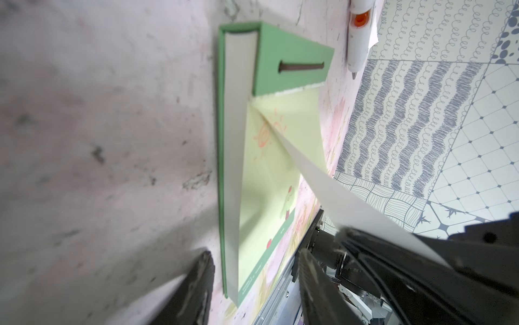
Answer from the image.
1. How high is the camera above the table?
0.053m
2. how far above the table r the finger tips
0.022m
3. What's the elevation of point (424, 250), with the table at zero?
0.088m
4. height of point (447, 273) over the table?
0.096m
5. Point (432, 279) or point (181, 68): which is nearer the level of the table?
point (181, 68)
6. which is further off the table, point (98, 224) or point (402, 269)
point (402, 269)
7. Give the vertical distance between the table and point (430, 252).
0.090m
